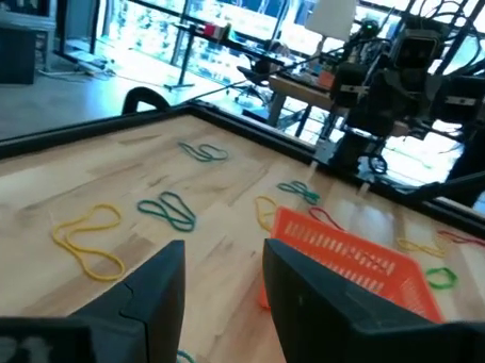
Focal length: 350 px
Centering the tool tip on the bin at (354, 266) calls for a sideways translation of 6.3in right.
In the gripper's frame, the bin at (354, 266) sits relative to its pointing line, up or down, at 5.7in down.
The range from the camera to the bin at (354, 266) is 14.7in.
